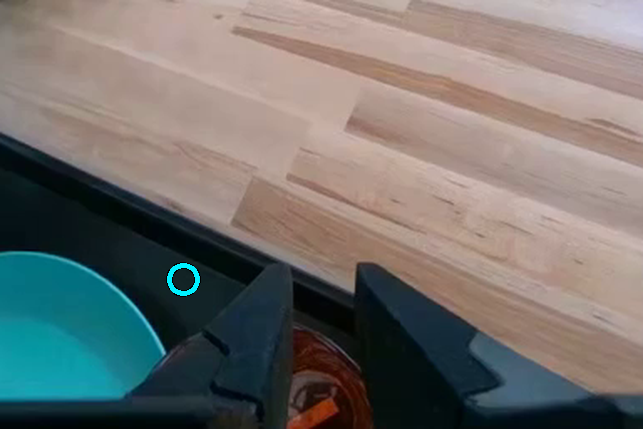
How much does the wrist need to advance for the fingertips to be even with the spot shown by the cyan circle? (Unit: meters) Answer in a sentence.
Depth-wise, along the approach, the spot shown by the cyan circle lies in front of the fingers by 0.224 m.
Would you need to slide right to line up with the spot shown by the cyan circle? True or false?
False.
